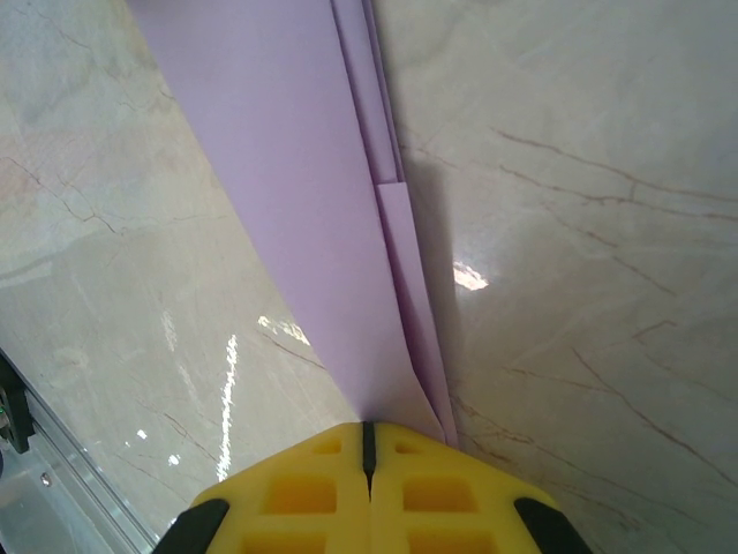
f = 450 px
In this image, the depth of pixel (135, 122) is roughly 112 millimeters.
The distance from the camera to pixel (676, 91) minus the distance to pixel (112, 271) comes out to -100 millimeters.
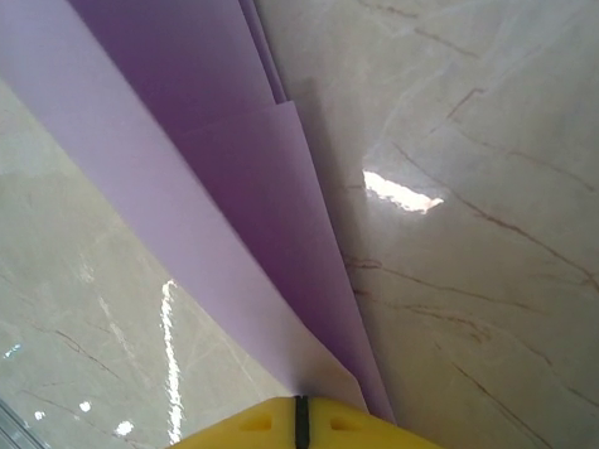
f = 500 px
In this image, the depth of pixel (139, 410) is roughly 148 millimeters.
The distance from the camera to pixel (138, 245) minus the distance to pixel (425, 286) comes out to 41 millimeters.
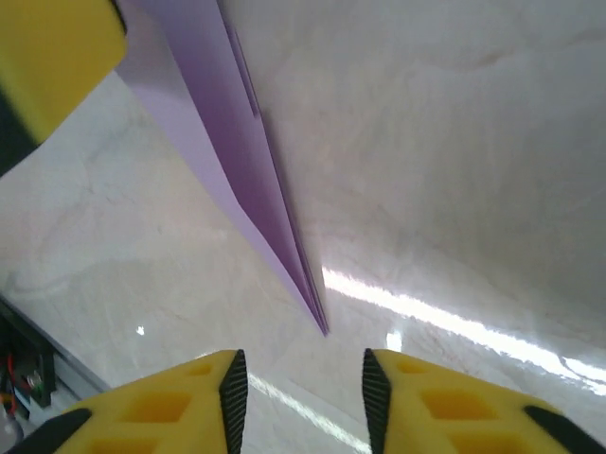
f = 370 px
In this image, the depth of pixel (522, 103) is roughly 106 millimeters.
